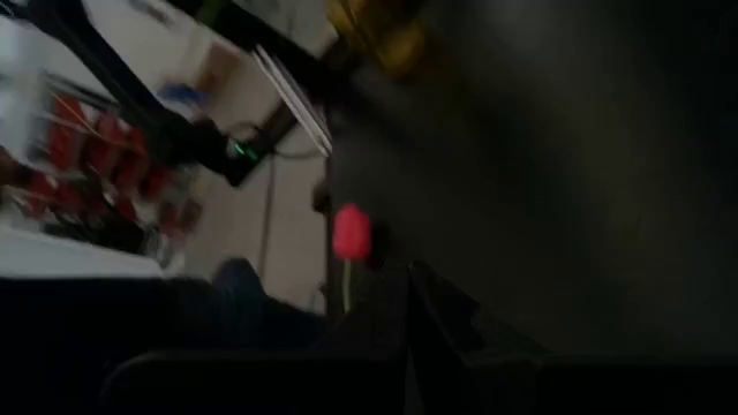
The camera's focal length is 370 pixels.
I'm trying to tell which is farther from the camera, point [620, 273] or point [533, 172]. Point [533, 172].
Seen from the camera, which is farther off, point [706, 174] or point [369, 141]? Point [369, 141].
Could you tell me how far apart point [706, 174] and point [620, 273] really are? Give it in cm. 5.8 centimeters.
Can you tell how far point [466, 31] is from the camera? Give it in cm. 33.3 centimeters.
If I drew a straight line from point [567, 336] to point [533, 172], how long would it be? Give it in cm. 9.9 centimeters.
